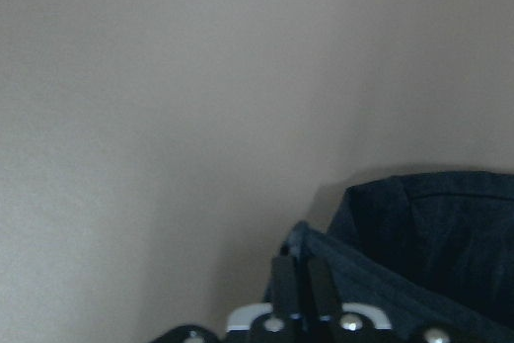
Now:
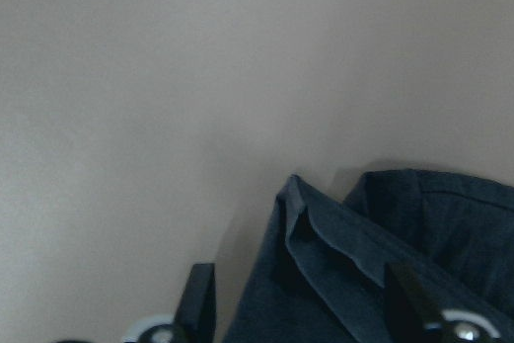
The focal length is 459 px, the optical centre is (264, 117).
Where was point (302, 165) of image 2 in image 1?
[303, 201]
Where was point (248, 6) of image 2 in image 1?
[229, 40]
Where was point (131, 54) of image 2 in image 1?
[113, 110]
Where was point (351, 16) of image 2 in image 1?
[339, 34]
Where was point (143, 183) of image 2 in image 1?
[139, 244]
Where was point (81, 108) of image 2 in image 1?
[67, 174]
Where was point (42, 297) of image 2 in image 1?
out of view
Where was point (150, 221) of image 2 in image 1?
[150, 283]
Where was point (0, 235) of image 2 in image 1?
[0, 317]
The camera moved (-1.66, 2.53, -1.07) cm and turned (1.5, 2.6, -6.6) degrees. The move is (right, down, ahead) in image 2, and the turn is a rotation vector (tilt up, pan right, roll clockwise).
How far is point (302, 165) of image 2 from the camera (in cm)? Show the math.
Same point in image 1: (303, 201)
Lens distortion: small
Without the rotation = (303, 201) rotated by (-1.5, -2.6, 6.6) degrees = (272, 216)
Disparity in y = 216 - 165 = 51 px
Pixels from centre = 216 - 117 = 99 px
Depth = (focal length * move down - pixels from centre * move ahead) / disparity = (459 * 2.53 - 99 * (-1.07)) / 51 = (1161.27 - (-105.93)) / 51 = 1267.2 / 51 = 24.8 cm
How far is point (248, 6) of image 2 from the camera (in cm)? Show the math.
Same point in image 1: (229, 40)
Lens distortion: small
Without the rotation = (229, 40) rotated by (-1.5, -2.6, 6.6) degrees = (217, 47)
Disparity in y = 47 - 6 = 41 px
Pixels from centre = 47 - 117 = -70 px
Depth = (focal length * move down - pixels from centre * move ahead) / disparity = (459 * 2.53 - (-70) * (-1.07)) / 41 = (1161.27 - 74.9) / 41 = 1086.37 / 41 = 26.5 cm
